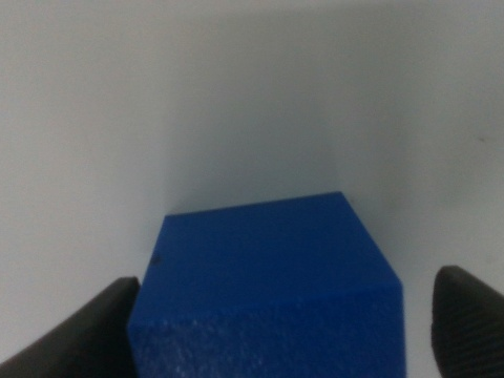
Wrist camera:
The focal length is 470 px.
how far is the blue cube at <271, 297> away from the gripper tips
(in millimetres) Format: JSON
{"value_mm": 29}
